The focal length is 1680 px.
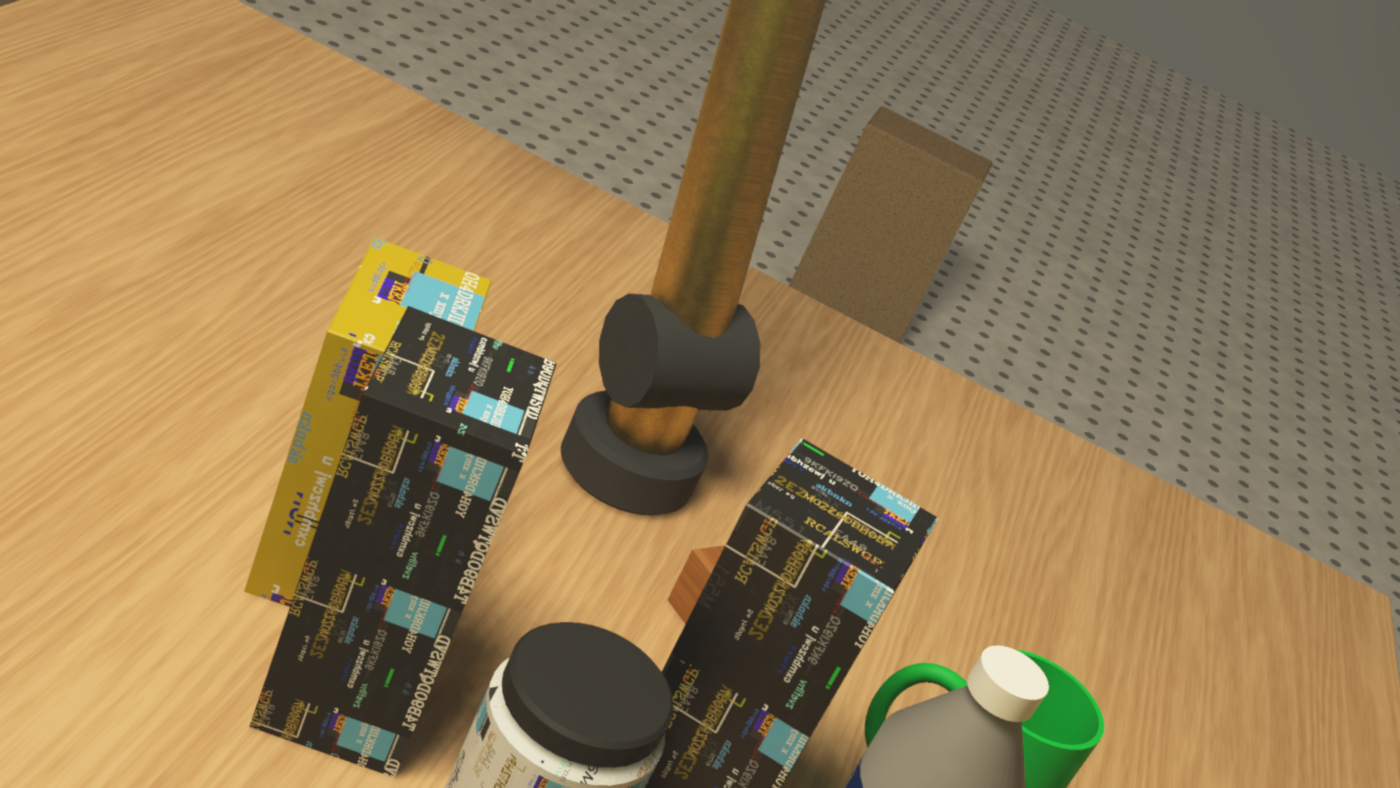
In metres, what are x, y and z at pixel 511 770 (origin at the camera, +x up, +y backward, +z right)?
(-0.154, -0.688, -0.077)

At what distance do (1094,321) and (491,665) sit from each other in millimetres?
2486

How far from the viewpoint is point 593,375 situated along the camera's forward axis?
1.112 meters

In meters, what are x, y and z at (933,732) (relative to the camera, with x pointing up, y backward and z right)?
(-0.139, -0.689, 0.096)

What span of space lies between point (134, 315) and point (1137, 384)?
7.609ft

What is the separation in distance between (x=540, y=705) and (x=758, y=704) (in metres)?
0.100

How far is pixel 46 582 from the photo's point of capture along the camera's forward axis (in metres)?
0.781

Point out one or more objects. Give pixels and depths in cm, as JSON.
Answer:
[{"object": "jar", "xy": [568, 714], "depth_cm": 68.2}]

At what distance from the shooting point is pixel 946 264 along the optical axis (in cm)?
312.3

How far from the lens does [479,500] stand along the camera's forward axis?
0.682 metres

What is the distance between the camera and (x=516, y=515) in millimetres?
958

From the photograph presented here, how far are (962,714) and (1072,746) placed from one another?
134mm

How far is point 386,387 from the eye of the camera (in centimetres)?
67.0

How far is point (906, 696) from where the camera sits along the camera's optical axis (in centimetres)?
95.9

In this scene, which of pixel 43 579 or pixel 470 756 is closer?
pixel 470 756

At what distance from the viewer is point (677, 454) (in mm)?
1007

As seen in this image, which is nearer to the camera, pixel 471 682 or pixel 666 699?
pixel 666 699

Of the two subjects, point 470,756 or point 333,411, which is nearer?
point 470,756
